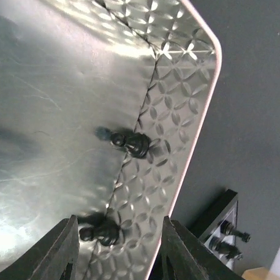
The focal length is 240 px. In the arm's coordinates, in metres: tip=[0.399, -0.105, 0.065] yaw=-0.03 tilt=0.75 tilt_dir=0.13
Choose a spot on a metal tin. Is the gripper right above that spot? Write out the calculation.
Metal tin: pixel (192, 122)
Where the gripper would land: (54, 183)
Gap right in the image ~ 0.060 m
Gap up in the image ~ 0.033 m
Image right, in the arm's axes = (cos(yaw), sin(yaw)) = (cos(-0.03), sin(-0.03)) = (1.000, -0.030)
Image up, in the arm's axes = (-sin(yaw), cos(yaw)) = (0.030, 1.000)
Move = gap right * image right + gap up * image up = 0.060 * (1.000, -0.030) + 0.033 * (0.030, 1.000) = (0.061, 0.031) m
New position = tip + move = (0.399, -0.105) + (0.061, 0.031) = (0.460, -0.074) m
Length of the move = sqrt(0.061**2 + 0.031**2) = 0.068 m
Lined up (within 0.02 m)? 0.068 >= 0.02, so no
